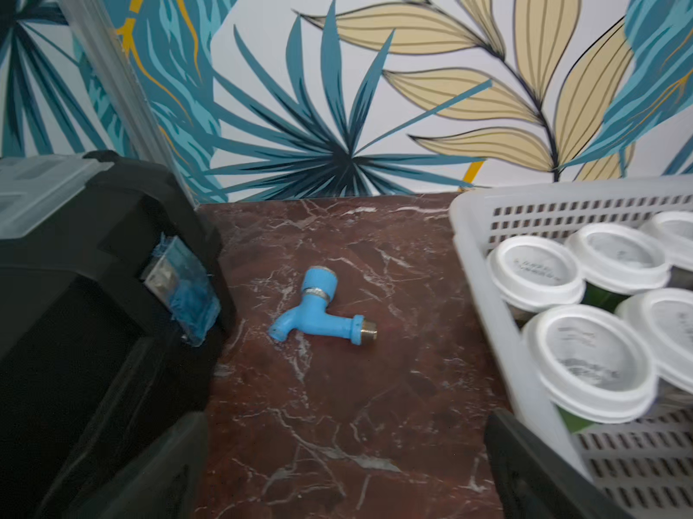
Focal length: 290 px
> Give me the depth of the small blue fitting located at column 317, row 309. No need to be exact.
Approx. 301 millimetres.
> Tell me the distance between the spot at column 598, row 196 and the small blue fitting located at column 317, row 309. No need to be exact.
Approx. 295 millimetres.
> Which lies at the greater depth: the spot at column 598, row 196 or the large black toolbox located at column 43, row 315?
The spot at column 598, row 196.
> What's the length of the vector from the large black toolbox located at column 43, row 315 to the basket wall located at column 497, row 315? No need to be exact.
Approx. 239 millimetres.
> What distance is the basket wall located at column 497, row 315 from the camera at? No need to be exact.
Approx. 186 millimetres.
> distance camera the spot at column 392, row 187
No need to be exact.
Approx. 515 millimetres.
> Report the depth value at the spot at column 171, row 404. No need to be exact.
Approx. 202 millimetres.
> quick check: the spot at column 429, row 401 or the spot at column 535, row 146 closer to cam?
The spot at column 429, row 401.
